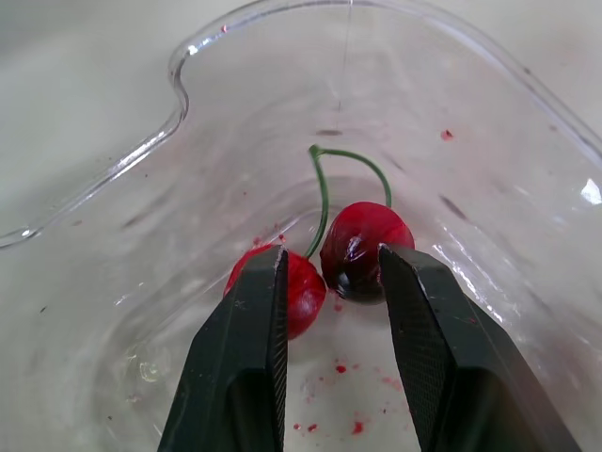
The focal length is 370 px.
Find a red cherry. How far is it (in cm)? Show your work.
Location: (364, 225)
Endpoints: (334, 289), (391, 209)
Size in pixels = √((391 − 334)² + (289 − 209)²) = 98 px
Physical size ≈ 3.1 cm
Depth = focal length × physical size ÷ size in pixels = 370 × 3.1 ÷ 98 = 11.7 cm
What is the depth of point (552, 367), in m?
0.12
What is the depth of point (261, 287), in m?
0.07
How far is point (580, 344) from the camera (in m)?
0.12
